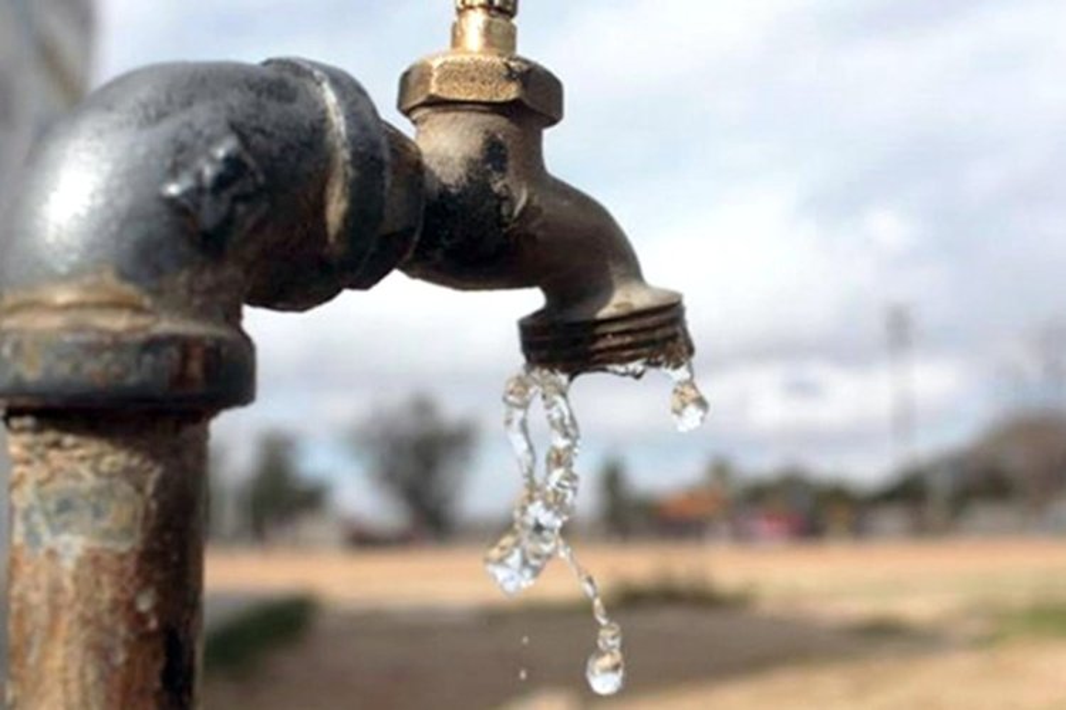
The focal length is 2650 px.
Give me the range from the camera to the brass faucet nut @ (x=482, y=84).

42.4 cm

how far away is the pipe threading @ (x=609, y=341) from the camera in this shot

42.6 cm

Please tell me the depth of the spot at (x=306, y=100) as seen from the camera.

38.4 cm

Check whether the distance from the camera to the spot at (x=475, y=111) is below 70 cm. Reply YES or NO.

YES

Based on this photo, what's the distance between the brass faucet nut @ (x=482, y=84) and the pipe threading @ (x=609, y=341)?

4.6 cm

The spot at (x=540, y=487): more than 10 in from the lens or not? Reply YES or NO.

YES

